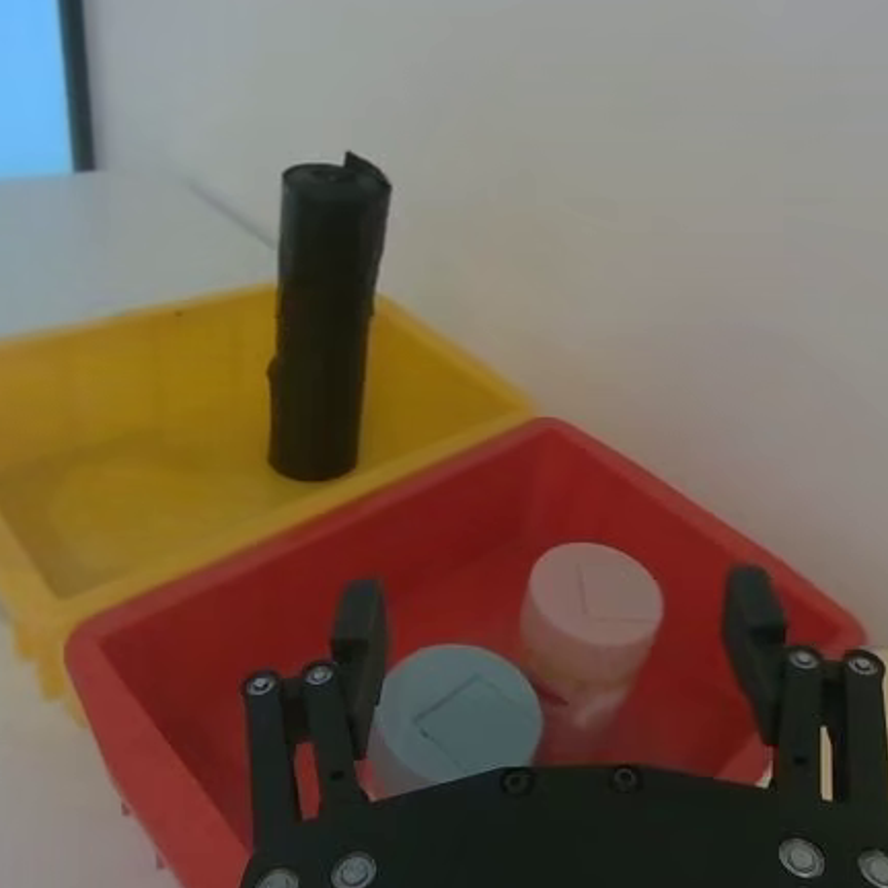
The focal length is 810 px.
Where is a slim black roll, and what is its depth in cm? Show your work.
Position in the image: (336, 204)
Edges: (277, 313), (368, 319)
Size in the image = sqrt((368 - 277)**2 + (319 - 313)**2) = 91 px
Physical size ~ 4.1 cm
Distance = focal length * physical size / size in the image = 810 * 4.1 / 91 = 36.5 cm
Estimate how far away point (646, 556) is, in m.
0.36
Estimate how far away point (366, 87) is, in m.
0.50
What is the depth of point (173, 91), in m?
0.65
